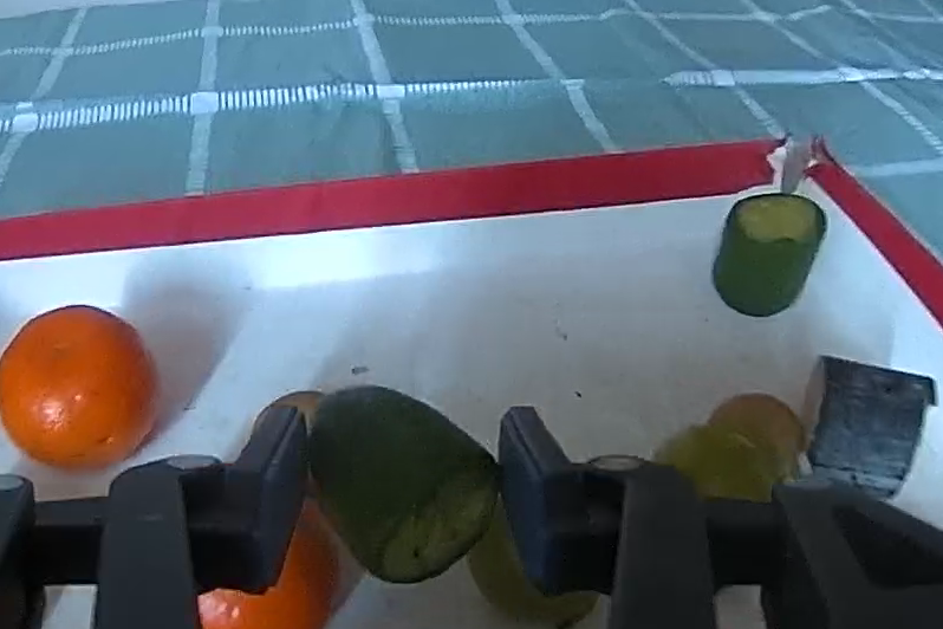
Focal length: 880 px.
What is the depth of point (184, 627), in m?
0.068
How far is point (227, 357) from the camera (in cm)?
25.7
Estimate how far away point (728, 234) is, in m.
0.274
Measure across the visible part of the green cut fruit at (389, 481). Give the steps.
Actual size ~ 3.1 cm
Edge pixels: (342, 538), (444, 417)
Size in pixels = sqrt((444 - 342)**2 + (538 - 417)**2) = 158 px
